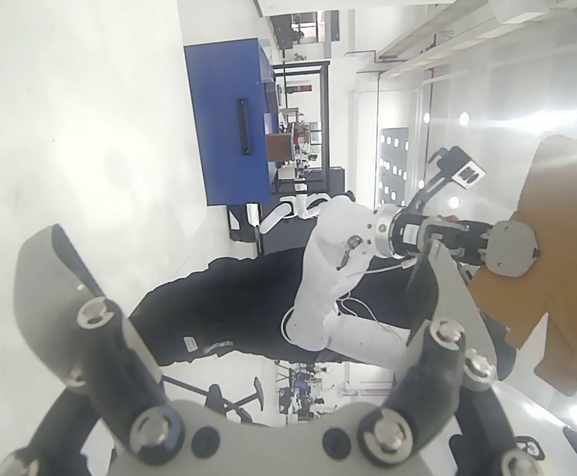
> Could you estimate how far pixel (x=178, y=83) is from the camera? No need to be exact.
60 cm.
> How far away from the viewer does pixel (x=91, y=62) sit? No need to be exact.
33 cm.
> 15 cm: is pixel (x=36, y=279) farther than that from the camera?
No.
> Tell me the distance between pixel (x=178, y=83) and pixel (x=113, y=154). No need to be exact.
30 cm.
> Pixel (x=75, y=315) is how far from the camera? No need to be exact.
7 cm.
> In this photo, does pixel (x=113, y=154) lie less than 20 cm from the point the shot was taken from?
No.
